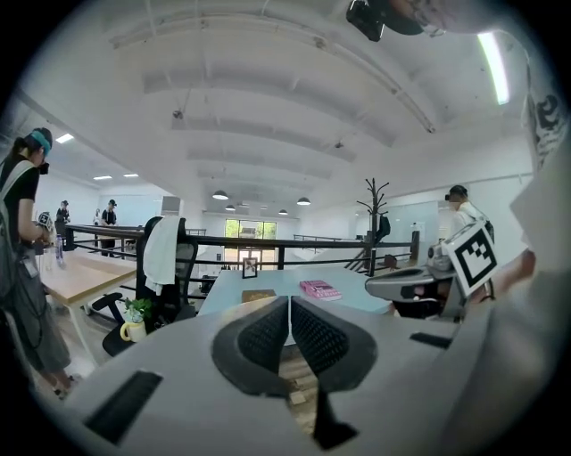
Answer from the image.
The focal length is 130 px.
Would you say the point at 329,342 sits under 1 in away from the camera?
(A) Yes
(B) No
B
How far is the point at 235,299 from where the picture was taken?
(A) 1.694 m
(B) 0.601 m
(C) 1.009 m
B
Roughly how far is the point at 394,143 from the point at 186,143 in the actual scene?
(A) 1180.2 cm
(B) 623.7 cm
B
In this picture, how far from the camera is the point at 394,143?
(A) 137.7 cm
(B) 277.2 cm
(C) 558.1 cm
B
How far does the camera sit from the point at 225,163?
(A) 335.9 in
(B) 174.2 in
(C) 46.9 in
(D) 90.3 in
B
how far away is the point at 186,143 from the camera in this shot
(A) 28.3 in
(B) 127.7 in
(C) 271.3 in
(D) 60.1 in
B
